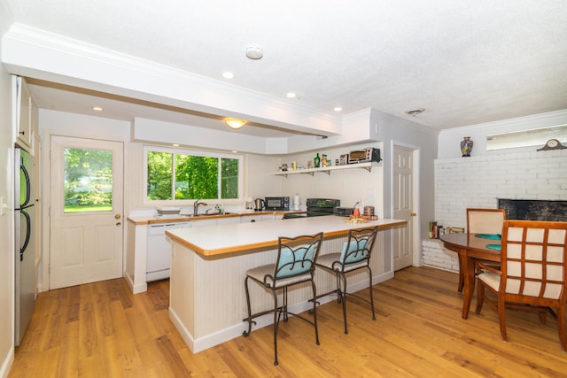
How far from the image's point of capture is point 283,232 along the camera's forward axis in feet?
8.28

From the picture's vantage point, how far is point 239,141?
4965mm

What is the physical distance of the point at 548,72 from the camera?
8.05 feet

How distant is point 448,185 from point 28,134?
5.81 metres

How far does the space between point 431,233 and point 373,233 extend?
269 cm

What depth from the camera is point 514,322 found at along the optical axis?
8.60ft

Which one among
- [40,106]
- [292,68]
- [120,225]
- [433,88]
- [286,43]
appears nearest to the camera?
[286,43]

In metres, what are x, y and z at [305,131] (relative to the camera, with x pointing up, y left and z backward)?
(0.82, -0.31, -3.75)

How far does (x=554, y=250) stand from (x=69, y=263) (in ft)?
17.6

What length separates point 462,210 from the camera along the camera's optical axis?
454 cm

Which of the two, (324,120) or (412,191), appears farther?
(412,191)

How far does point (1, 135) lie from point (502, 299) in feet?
13.3

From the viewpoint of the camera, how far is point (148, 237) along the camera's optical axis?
12.0ft

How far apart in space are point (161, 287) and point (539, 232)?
4159mm

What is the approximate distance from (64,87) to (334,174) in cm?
375

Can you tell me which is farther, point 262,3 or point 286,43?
point 286,43

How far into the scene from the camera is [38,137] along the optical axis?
3.31 metres

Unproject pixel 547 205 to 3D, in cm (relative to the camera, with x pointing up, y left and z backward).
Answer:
(-24, -375, -375)

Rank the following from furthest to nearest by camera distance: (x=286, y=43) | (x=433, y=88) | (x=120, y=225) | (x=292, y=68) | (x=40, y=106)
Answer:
(x=120, y=225) > (x=40, y=106) > (x=433, y=88) > (x=292, y=68) > (x=286, y=43)

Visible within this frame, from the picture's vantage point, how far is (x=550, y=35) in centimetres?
188

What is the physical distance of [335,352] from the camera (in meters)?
2.16

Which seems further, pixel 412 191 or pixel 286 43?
pixel 412 191

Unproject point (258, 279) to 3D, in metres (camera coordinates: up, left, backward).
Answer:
(-0.74, 0.21, -2.15)
